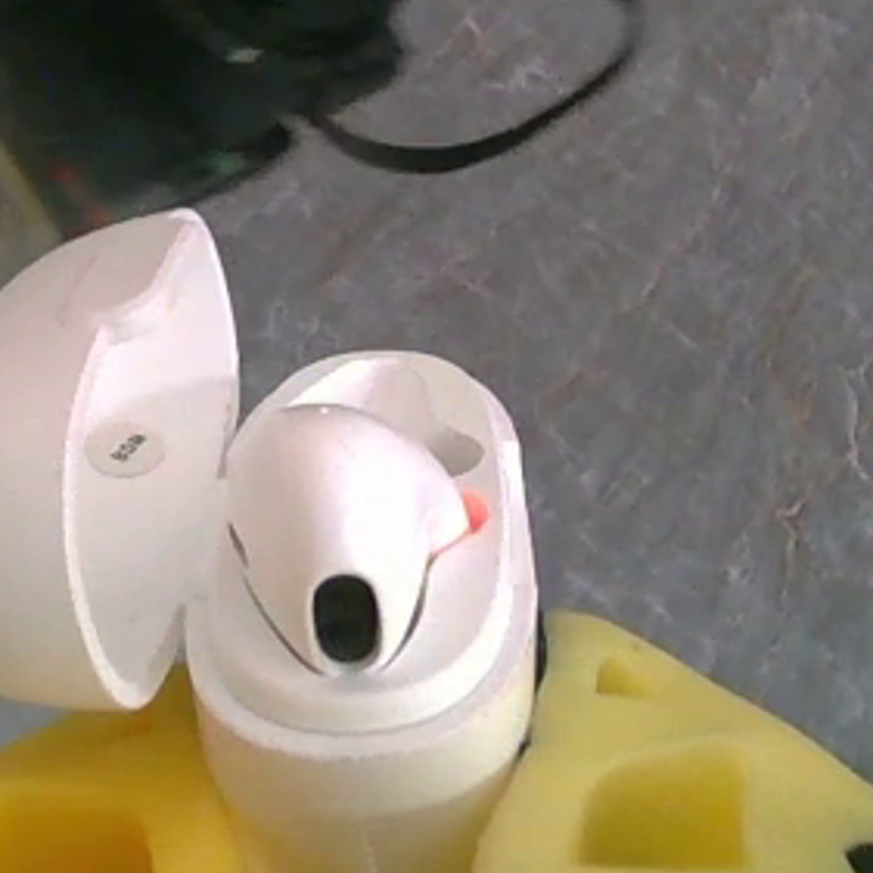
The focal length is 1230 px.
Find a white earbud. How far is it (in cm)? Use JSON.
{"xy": [340, 504], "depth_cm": 6.5}
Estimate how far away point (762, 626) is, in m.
0.398
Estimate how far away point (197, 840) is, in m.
0.064
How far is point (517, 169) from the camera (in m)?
0.458
